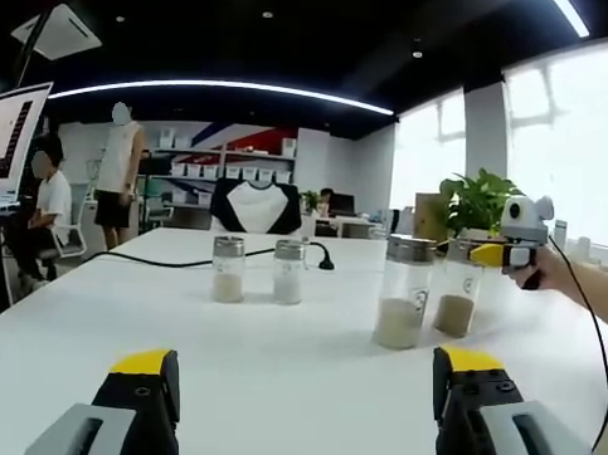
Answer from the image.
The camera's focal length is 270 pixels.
depth at point (127, 270) ... 42 centimetres
viewer distance to point (431, 111) ... 326 centimetres
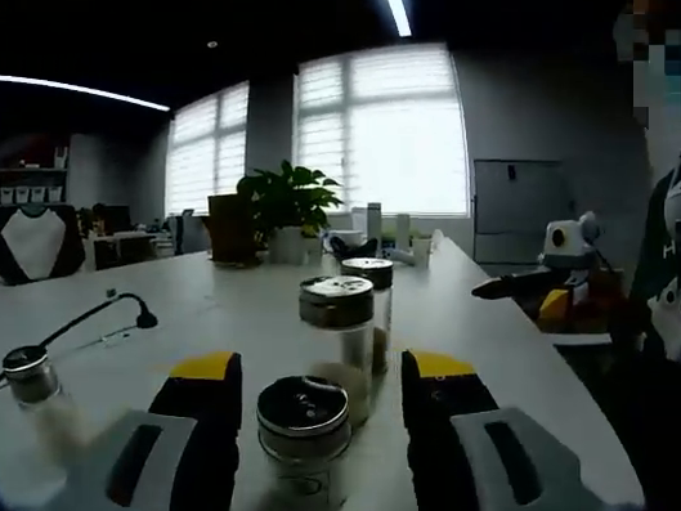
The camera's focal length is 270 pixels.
depth at point (451, 108) ... 206 centimetres
viewer distance to point (424, 142) ... 220 centimetres
